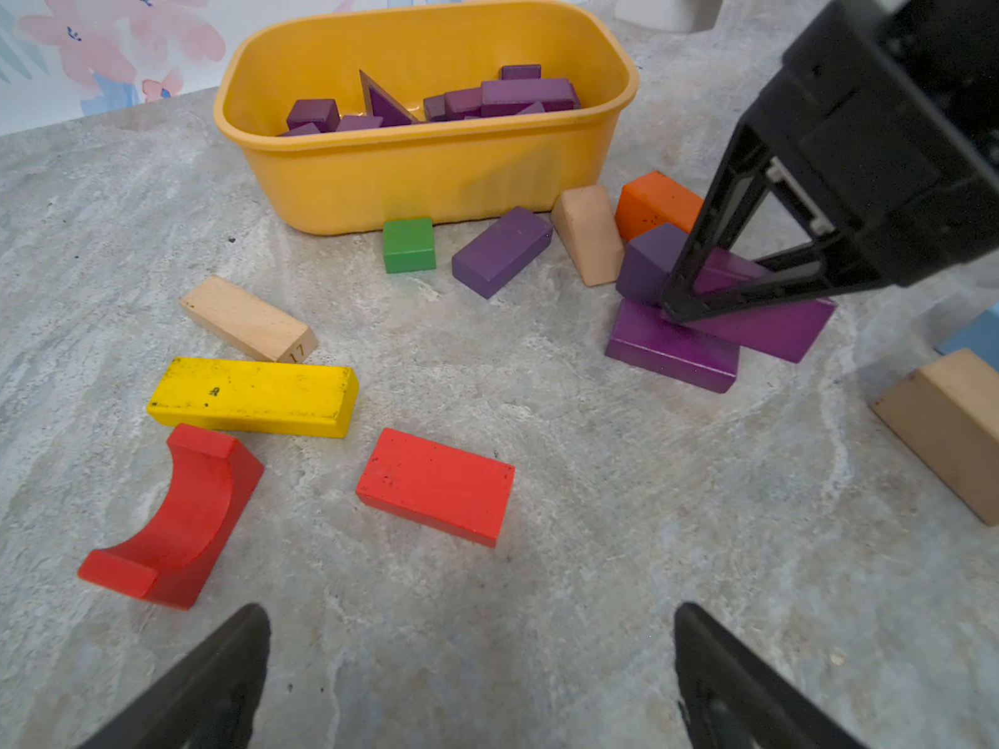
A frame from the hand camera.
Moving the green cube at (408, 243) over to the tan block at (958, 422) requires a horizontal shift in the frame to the right.
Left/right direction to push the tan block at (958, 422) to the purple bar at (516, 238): left.
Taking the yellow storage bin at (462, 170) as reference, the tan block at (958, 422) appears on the right side in the photo.
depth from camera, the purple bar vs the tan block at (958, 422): farther
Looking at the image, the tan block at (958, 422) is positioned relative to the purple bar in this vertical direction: down.
